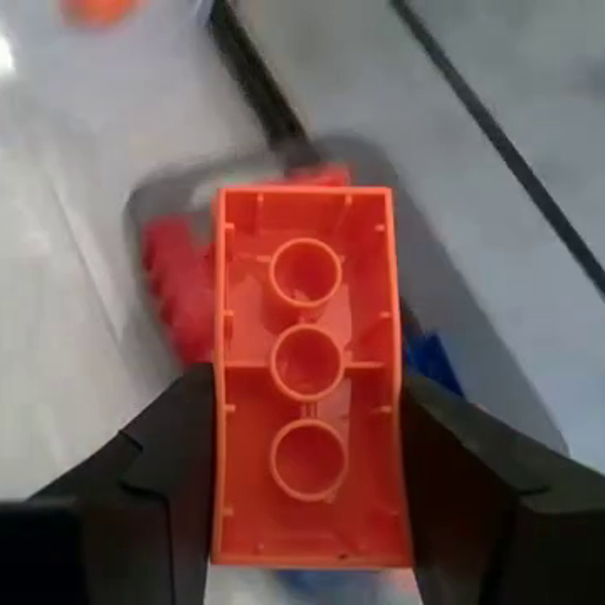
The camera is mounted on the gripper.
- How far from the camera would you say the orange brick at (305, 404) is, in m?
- 0.093 meters
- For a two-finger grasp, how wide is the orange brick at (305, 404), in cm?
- 3.1 centimeters
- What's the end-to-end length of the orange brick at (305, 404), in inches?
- 2.5 inches
